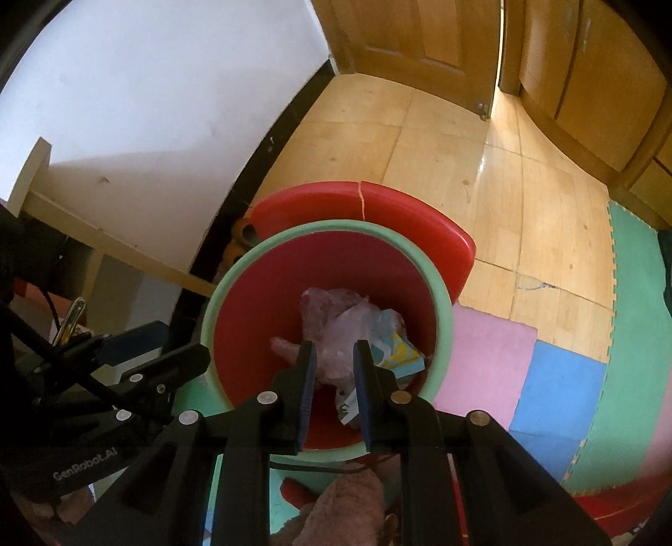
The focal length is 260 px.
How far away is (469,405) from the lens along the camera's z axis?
554mm

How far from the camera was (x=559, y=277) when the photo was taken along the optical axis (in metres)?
0.583

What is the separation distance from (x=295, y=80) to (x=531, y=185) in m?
1.096

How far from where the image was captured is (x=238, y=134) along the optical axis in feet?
2.629

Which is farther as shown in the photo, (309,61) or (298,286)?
(309,61)

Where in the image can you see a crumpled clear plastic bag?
[338,326]

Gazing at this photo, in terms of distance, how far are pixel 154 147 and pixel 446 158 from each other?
37.88 inches

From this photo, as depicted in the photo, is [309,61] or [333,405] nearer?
[333,405]

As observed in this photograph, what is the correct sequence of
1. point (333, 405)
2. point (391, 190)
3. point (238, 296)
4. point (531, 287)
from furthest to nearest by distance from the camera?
point (531, 287) > point (333, 405) > point (238, 296) > point (391, 190)

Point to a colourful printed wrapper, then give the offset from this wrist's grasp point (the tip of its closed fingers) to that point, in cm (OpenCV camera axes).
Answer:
[399, 349], offset (6.0, 2.9, 11.4)

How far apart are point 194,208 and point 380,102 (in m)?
0.921

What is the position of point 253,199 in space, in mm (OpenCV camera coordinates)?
(-342, -339, 982)

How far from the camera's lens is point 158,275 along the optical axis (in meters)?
0.349

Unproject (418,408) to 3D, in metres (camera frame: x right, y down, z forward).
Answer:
(0.026, 0.040, 0.071)

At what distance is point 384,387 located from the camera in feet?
0.287

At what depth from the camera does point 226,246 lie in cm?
92.9

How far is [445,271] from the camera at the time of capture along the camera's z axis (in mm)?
262

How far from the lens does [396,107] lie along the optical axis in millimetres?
935

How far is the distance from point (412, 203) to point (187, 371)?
0.791 feet
